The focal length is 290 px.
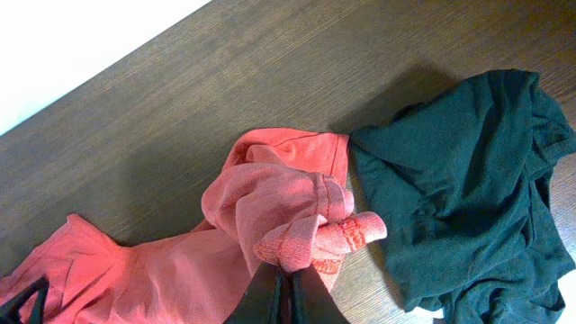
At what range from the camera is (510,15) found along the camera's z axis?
1.359 feet

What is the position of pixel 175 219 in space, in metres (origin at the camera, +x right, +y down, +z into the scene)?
(-0.157, 0.083, 0.417)

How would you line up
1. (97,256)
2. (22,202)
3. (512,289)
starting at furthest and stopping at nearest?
(22,202) → (97,256) → (512,289)

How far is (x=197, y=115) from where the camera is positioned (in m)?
0.437

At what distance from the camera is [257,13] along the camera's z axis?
45.4cm

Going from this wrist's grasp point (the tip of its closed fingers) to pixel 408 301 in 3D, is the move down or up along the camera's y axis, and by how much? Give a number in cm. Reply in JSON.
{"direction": "down", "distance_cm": 13.3}

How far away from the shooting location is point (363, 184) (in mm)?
380

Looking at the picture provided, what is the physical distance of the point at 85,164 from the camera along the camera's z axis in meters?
0.444

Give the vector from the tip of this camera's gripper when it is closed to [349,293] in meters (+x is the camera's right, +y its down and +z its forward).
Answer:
(0.084, 0.138, 0.284)

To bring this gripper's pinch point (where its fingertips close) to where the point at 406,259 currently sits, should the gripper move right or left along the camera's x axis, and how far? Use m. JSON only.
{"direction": "right", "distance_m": 0.142}

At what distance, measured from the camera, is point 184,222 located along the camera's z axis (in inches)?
16.32

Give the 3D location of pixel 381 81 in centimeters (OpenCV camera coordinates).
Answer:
(13.7, -11.4, 41.8)

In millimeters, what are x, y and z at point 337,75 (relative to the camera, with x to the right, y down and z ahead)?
(75, -126, 426)

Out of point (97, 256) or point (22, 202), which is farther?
point (22, 202)

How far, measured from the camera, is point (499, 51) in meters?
0.408

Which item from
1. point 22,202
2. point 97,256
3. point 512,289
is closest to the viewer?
point 512,289

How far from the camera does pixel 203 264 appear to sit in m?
0.376

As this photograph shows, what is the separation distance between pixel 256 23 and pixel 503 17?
360mm

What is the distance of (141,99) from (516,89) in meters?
0.487

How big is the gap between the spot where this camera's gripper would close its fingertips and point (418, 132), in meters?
0.293

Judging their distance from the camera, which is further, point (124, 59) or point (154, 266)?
point (124, 59)

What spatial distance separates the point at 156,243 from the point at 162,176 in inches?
3.73

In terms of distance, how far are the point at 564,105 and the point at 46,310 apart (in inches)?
29.78

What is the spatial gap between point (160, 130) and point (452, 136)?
15.45 inches

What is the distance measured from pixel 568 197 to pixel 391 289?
0.254 metres

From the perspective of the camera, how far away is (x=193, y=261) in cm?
38.0

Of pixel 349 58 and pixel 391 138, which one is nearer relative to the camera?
pixel 391 138
